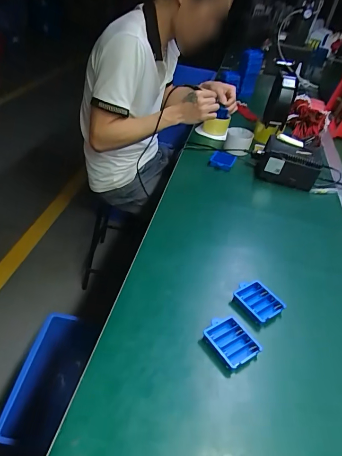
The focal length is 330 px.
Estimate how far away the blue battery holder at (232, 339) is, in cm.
51.5
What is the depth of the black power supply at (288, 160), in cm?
89.4
